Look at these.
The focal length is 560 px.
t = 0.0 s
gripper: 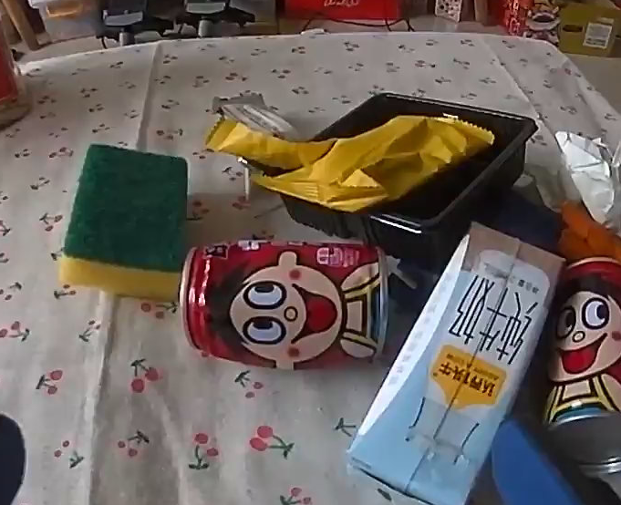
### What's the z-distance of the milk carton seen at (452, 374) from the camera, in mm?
approximately 204 millimetres

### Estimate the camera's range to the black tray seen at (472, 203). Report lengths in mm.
approximately 255 millimetres

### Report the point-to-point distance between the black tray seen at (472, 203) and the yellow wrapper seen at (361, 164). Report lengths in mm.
approximately 56 millimetres

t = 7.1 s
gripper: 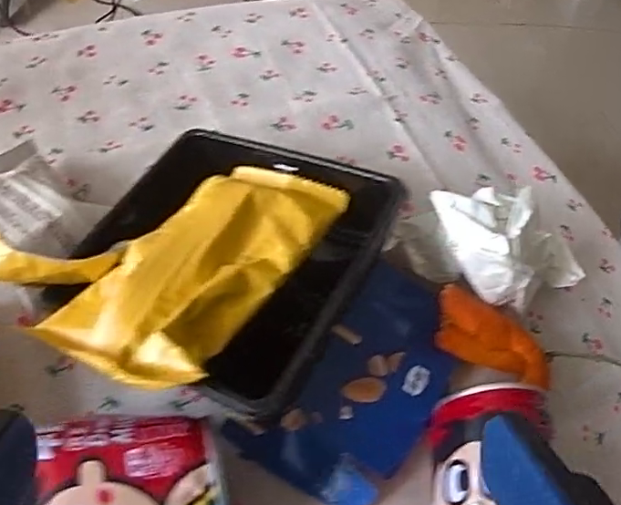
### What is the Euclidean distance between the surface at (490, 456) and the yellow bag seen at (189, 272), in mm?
approximately 123 millimetres

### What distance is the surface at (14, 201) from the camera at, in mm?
approximately 227 millimetres

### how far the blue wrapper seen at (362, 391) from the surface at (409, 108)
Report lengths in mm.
approximately 202 millimetres

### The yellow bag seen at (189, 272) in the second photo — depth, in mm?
approximately 193 millimetres

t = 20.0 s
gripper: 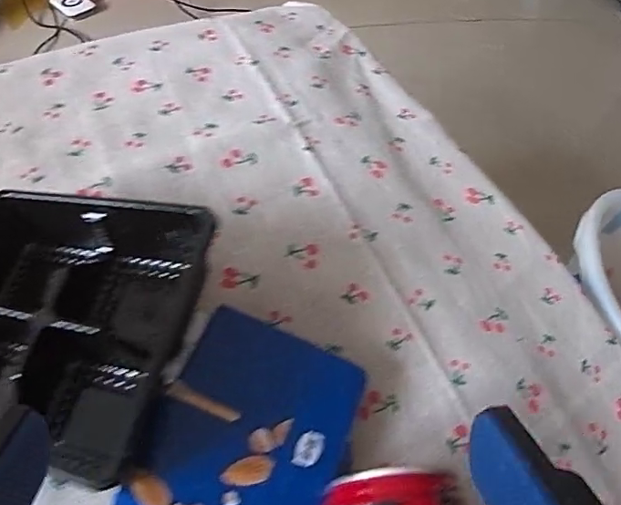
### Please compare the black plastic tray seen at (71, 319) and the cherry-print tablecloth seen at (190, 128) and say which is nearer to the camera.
the black plastic tray

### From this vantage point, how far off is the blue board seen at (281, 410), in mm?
approximately 211 millimetres

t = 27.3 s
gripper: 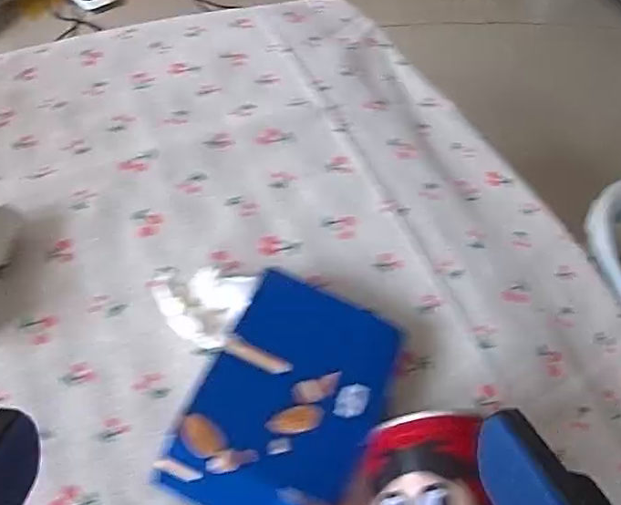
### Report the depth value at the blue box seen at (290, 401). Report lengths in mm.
approximately 214 millimetres

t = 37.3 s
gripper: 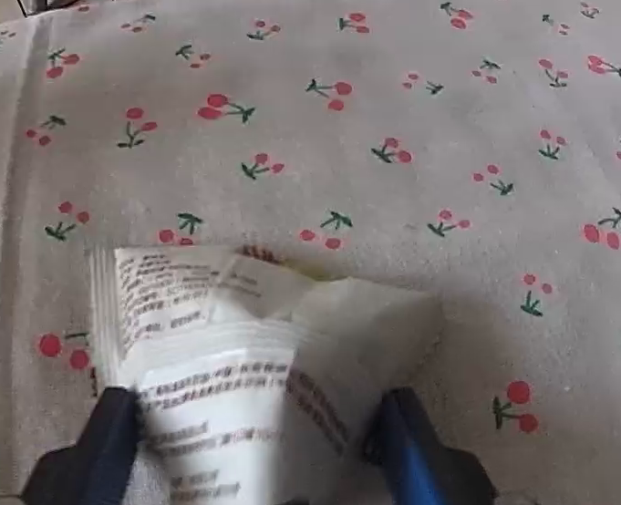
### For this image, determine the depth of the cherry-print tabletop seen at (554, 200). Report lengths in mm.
approximately 165 millimetres

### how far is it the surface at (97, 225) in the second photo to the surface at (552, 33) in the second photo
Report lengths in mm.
approximately 1232 millimetres

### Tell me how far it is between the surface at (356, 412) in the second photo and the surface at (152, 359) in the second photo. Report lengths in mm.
approximately 88 millimetres

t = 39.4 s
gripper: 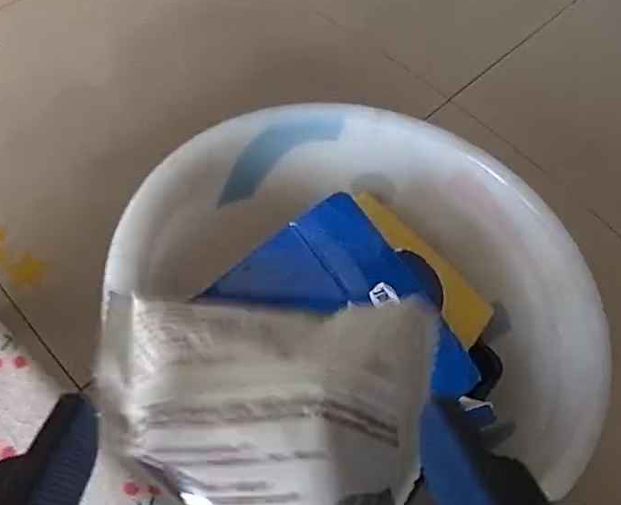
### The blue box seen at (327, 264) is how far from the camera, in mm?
approximately 203 millimetres

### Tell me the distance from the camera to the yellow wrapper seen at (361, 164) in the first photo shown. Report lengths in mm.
approximately 265 millimetres

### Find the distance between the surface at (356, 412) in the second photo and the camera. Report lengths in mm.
approximately 217 millimetres

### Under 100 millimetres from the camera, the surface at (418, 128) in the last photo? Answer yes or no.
no

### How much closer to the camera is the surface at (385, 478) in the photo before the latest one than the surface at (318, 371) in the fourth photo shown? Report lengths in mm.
117 millimetres

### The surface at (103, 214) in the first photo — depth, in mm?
approximately 266 millimetres

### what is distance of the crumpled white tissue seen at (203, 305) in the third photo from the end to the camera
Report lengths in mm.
approximately 251 millimetres

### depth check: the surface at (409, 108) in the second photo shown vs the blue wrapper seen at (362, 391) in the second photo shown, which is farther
the surface at (409, 108) in the second photo shown

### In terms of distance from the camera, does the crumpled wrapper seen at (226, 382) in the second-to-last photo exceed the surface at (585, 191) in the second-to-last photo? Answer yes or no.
no

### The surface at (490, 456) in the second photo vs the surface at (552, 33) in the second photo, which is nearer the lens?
the surface at (490, 456) in the second photo

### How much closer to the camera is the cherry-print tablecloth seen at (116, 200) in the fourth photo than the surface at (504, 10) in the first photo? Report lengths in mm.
966 millimetres

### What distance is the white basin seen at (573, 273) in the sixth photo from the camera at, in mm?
approximately 218 millimetres

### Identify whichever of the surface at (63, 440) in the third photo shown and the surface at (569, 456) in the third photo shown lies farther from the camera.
the surface at (569, 456) in the third photo shown

